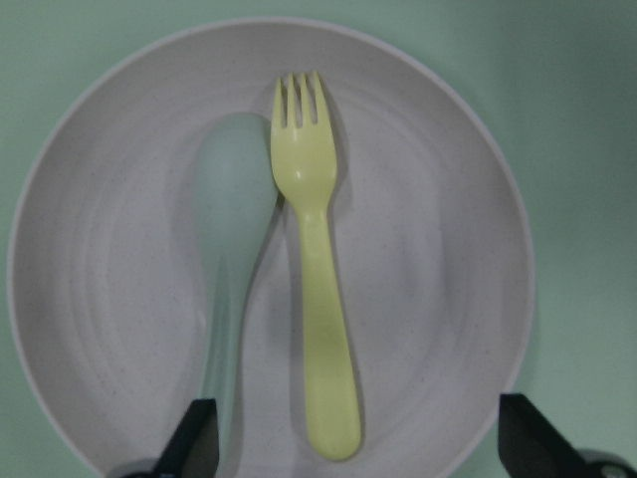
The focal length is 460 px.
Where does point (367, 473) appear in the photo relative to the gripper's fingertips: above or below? below
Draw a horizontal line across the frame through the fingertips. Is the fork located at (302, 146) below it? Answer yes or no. no
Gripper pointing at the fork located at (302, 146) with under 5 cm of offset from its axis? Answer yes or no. no
